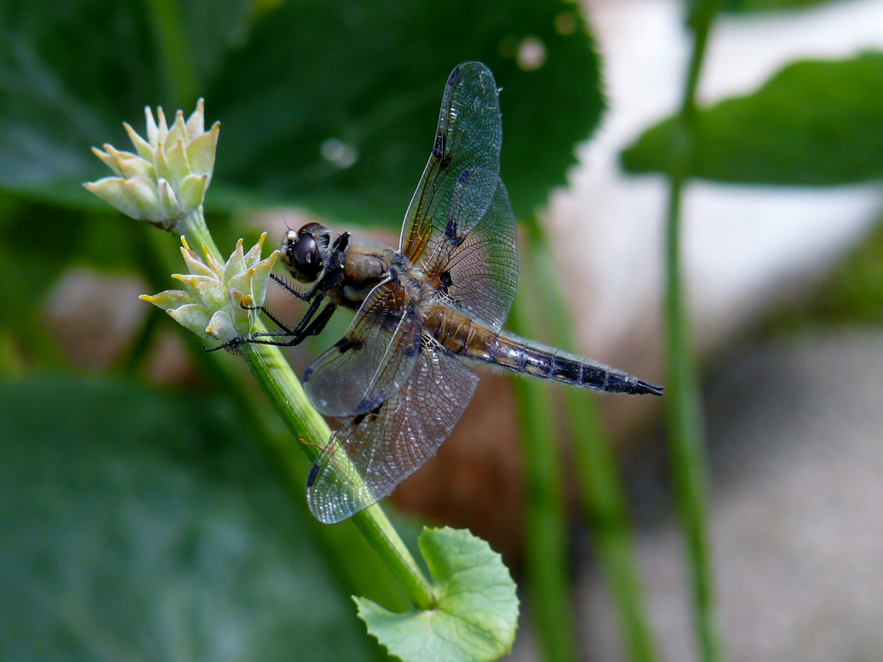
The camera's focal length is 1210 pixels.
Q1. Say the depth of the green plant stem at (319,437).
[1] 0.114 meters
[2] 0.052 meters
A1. [1]

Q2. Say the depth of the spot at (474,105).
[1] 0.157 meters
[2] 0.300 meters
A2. [1]

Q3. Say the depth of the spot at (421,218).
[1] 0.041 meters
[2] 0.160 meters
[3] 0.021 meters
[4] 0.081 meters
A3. [2]

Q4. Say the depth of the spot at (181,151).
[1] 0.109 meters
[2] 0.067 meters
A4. [1]

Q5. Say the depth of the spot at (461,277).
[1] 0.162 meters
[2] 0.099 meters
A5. [1]

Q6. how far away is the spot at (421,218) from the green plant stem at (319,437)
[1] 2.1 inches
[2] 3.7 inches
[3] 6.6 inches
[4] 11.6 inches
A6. [1]

